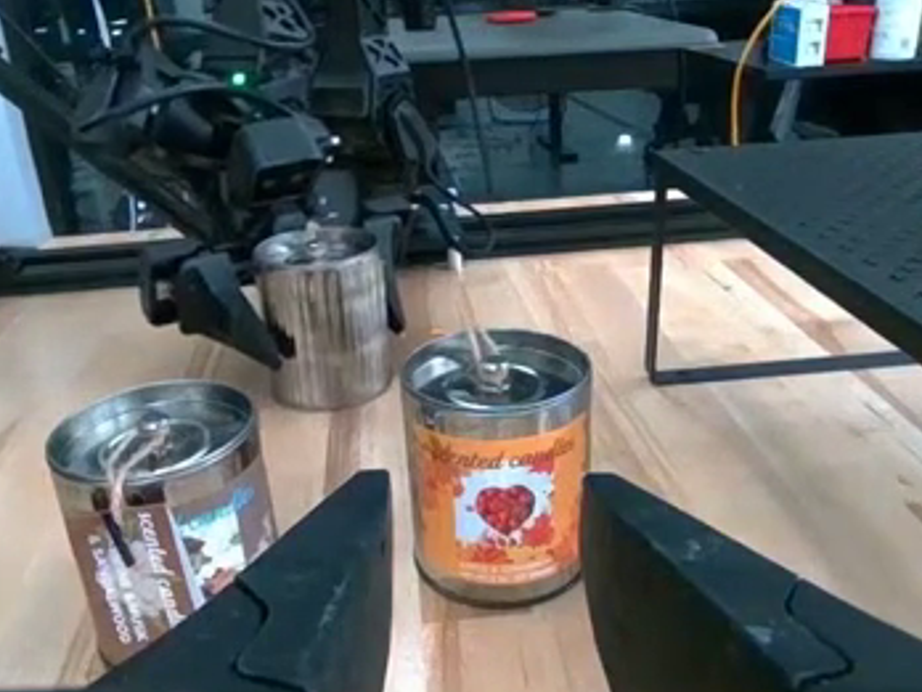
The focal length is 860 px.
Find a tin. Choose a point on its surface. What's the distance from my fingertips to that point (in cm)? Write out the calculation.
Where the fingertips would meet: pixel (490, 505), depth ≈ 10.9 cm
Tin: pixel (165, 539), depth ≈ 28.9 cm
Forward = object depth − fingertip depth = 28.9 − 10.9 = 18.0 cm
Right of the fingertips ≈ -9.2 cm
Down from the fingertips ≈ 4.2 cm
Total distance = √(forward² + right² + down²) = √(18.0² + (-9.2)² + 4.2²) = 20.6 cm
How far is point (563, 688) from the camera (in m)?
0.312
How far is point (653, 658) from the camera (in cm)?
8.2
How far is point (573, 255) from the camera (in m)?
0.783
